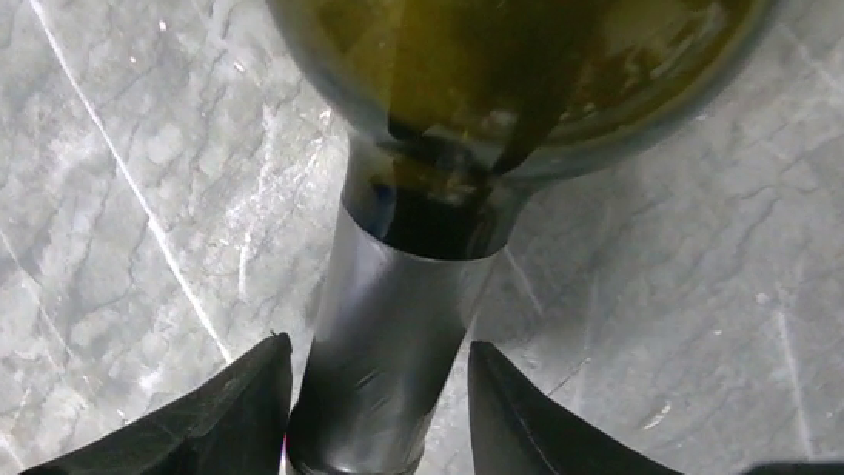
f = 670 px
Prompt: Side of the wine bottle with respect to the end effector: left or right? Use a full sentence.
Response: To grasp the wine bottle, the jaws have to slide right.

Prompt: Guess how far the wine bottle is from the lens. Use a full sentence.
Response: The wine bottle has a depth from the camera of 3.2 inches.

